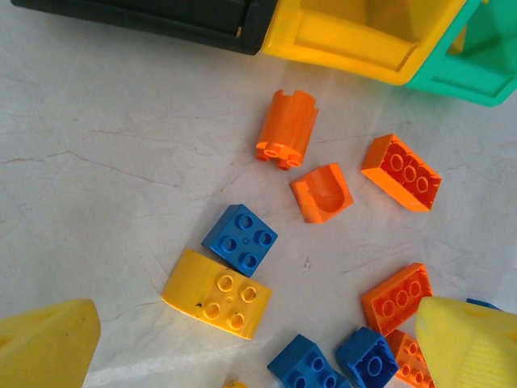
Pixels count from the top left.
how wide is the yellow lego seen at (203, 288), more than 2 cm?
Yes.

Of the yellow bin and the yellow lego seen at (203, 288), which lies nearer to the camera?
The yellow lego.

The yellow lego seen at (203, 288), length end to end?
5.9 cm.

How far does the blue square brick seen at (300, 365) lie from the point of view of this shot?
19.7 cm.

